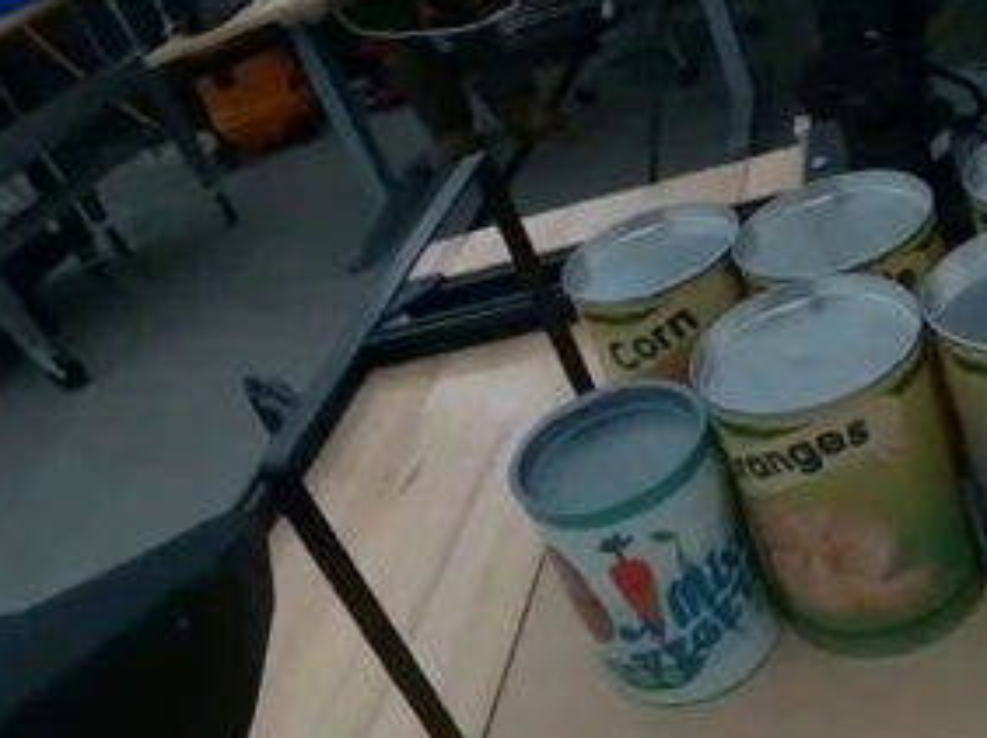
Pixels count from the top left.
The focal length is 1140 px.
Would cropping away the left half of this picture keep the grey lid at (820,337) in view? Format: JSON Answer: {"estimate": "yes"}
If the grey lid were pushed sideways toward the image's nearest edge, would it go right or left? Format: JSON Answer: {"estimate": "right"}
